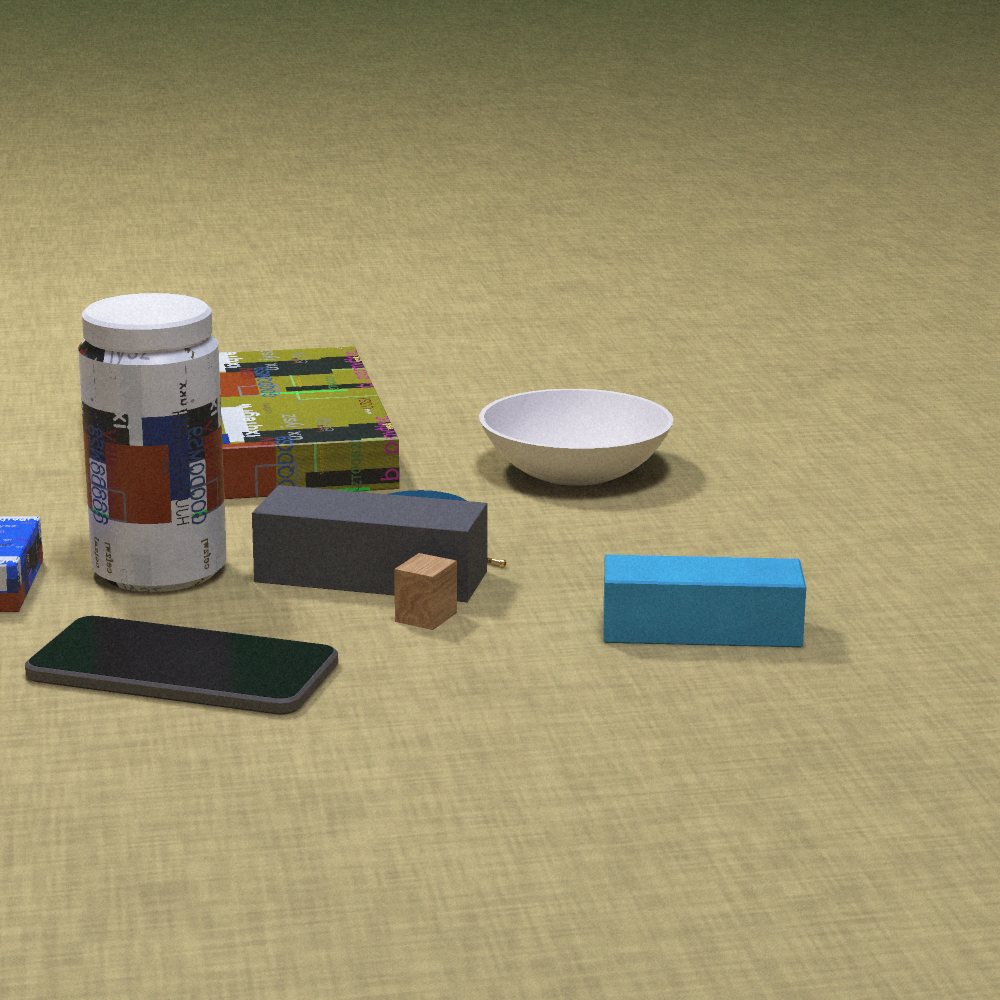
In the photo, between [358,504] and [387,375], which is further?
[387,375]

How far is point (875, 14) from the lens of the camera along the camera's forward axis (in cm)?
333.9

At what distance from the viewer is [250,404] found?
1373 mm

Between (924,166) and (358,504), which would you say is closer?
(358,504)

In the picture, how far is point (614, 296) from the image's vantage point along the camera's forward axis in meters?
1.754

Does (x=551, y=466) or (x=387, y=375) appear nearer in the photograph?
(x=551, y=466)

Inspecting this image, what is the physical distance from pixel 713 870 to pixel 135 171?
146.3 centimetres

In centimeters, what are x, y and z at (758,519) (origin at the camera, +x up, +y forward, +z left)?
(-1.1, 128.0, -15.1)

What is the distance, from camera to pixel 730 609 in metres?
1.101

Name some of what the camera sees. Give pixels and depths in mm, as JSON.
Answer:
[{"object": "jar", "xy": [152, 441], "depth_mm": 1135}, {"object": "phone", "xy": [184, 664], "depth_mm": 1063}]

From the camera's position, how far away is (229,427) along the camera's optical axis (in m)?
1.330

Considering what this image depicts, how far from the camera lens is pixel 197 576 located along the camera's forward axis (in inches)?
46.08

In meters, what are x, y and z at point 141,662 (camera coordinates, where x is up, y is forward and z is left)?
(-0.079, 1.065, 0.174)

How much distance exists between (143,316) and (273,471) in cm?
19.5

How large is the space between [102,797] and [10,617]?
0.699ft

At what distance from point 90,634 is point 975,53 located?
7.119 feet

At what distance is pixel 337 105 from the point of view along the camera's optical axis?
2.565 metres

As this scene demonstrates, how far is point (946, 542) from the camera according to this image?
124.7 cm
